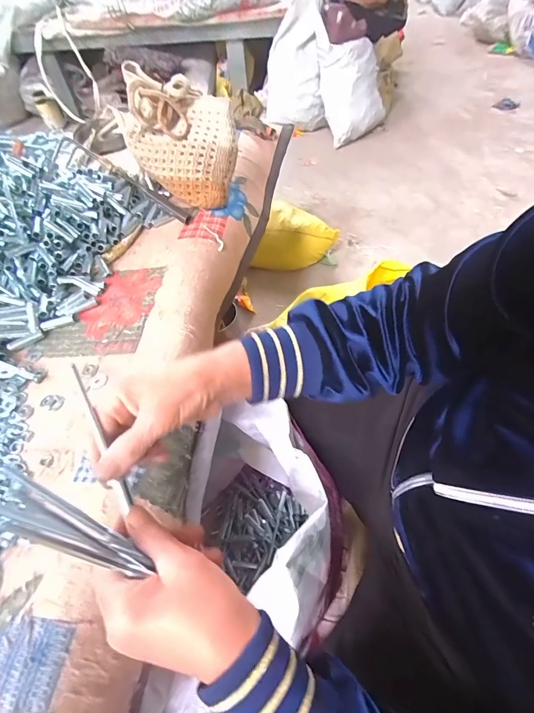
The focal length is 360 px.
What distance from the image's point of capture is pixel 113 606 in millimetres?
218

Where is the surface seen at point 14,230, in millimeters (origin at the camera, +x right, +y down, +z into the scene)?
(-356, -177, 514)

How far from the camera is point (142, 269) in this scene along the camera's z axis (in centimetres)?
54.6

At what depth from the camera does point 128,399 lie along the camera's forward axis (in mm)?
286

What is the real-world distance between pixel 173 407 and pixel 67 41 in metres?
2.735

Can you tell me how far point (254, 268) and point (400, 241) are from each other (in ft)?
1.968

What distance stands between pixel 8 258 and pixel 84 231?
4.29 inches

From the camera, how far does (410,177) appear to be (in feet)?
5.513

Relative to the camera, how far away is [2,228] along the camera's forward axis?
50.3 centimetres

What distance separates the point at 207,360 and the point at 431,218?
1.498 m

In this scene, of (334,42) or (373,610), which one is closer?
(373,610)

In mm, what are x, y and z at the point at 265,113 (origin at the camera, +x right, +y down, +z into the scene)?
(-8, -1452, 2176)

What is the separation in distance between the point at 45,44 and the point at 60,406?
8.496ft

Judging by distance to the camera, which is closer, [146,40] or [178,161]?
[178,161]

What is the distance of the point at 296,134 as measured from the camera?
2039 millimetres

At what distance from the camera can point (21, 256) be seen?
52.8 centimetres

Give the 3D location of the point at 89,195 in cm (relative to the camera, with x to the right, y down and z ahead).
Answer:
(-28.1, -25.6, 57.8)

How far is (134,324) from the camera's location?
0.475 metres

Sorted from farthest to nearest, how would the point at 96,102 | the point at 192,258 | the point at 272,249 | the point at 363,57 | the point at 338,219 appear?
1. the point at 96,102
2. the point at 363,57
3. the point at 338,219
4. the point at 272,249
5. the point at 192,258

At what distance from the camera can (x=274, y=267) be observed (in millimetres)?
1335

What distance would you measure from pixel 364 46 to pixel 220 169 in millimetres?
1732

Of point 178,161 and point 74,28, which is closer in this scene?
point 178,161

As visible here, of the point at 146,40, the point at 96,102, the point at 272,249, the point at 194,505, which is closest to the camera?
the point at 194,505
